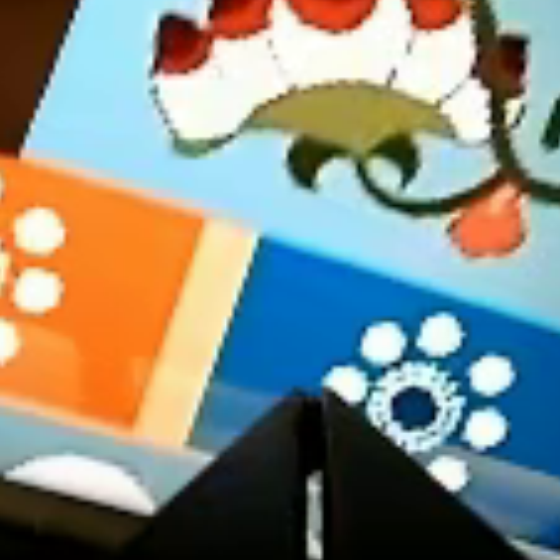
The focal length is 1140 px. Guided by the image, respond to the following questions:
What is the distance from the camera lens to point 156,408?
36.0 cm

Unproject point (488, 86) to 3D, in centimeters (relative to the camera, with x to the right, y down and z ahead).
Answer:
(6.5, -6.0, 35.2)

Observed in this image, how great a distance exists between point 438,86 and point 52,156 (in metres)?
0.119

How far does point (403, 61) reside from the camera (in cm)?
34.6

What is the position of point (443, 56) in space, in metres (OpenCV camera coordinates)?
(0.050, -0.069, 0.347)

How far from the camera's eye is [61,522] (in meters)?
0.365

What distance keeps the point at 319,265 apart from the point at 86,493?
10.4 cm

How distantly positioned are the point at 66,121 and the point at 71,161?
0.039 ft

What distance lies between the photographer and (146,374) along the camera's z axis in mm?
357

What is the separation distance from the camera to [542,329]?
0.372m

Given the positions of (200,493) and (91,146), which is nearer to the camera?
(200,493)

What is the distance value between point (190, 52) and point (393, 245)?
0.087 m

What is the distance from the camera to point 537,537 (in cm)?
38.8

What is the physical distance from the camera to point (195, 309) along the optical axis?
1.161 feet

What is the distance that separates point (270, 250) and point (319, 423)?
0.199 meters

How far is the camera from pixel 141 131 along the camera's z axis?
13.33 inches

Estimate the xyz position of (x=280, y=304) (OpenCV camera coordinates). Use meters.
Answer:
(0.000, 0.008, 0.357)

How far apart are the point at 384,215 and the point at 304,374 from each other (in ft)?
0.186

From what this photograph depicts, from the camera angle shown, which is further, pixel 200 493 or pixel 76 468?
pixel 76 468

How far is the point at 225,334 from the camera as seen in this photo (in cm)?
35.7

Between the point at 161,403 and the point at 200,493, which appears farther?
the point at 161,403
